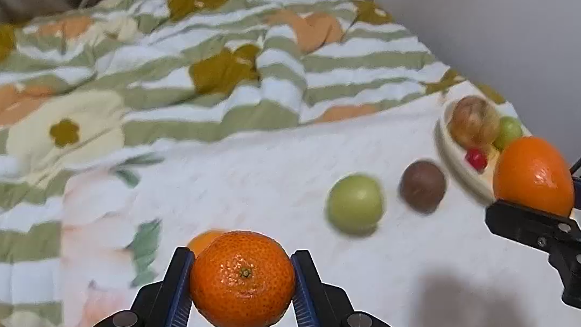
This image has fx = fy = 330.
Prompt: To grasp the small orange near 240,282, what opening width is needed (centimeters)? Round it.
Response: 3

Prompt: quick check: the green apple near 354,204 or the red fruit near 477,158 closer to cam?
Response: green apple

